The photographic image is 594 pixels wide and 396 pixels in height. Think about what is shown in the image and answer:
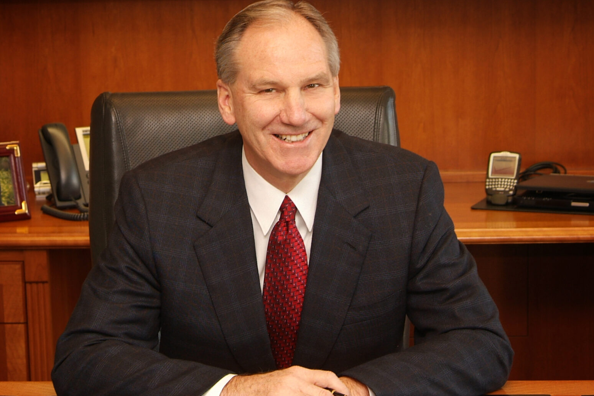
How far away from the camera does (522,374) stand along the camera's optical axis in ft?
9.39

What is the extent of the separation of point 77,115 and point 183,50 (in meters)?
0.37

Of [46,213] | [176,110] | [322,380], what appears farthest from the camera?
[46,213]

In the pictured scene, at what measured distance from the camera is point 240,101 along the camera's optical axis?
4.97 ft

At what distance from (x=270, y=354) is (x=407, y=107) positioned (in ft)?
4.69

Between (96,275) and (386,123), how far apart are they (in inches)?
23.6

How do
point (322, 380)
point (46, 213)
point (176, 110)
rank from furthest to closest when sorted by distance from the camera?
point (46, 213) > point (176, 110) > point (322, 380)

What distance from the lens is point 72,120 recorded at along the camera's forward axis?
110 inches

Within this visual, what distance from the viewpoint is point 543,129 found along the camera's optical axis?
2.79 metres

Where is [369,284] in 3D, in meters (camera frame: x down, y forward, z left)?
(0.14, 1.53, -0.12)

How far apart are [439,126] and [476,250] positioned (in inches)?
15.1

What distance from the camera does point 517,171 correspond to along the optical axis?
2431 mm

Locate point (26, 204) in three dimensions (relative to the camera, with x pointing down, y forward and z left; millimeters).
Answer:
(17, 2395, 689)

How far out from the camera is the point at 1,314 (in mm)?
2300

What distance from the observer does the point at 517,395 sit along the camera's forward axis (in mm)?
1260

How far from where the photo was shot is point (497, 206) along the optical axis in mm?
2414

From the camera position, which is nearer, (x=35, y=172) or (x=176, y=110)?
(x=176, y=110)

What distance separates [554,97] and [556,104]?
0.9 inches

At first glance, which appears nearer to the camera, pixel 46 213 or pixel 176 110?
pixel 176 110

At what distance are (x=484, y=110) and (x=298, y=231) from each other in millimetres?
1380

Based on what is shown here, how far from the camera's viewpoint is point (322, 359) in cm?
154

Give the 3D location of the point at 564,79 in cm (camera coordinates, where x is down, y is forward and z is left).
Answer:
(-35, 276, -79)
